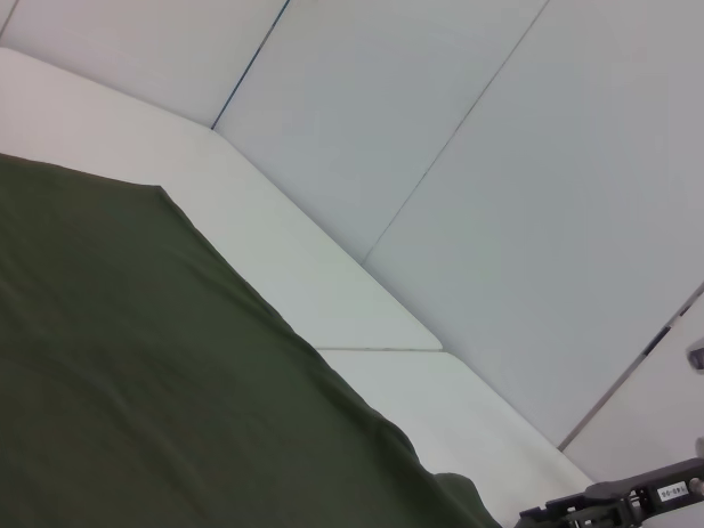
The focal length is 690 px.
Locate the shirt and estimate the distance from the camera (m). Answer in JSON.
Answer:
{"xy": [127, 366], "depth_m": 0.455}

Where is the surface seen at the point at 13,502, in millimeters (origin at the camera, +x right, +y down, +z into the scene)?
(-153, 108, 315)

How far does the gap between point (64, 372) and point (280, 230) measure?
53.9 centimetres

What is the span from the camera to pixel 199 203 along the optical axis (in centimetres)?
82.7

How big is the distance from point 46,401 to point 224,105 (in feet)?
2.86

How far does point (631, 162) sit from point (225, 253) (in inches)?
19.70

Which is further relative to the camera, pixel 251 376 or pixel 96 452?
pixel 251 376

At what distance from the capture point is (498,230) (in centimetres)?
94.0

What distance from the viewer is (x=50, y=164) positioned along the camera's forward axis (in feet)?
2.13

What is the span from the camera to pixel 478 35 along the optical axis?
3.158 ft

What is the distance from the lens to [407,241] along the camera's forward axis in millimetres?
1011

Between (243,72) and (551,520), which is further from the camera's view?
(243,72)

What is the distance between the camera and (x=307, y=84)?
111.3cm

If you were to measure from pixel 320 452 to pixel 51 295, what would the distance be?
217 mm

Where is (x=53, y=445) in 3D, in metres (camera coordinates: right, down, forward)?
(-0.153, 0.093, 0.359)

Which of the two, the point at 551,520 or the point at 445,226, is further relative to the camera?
the point at 445,226

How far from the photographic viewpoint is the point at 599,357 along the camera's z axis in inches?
34.12

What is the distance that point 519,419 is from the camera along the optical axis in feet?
2.91
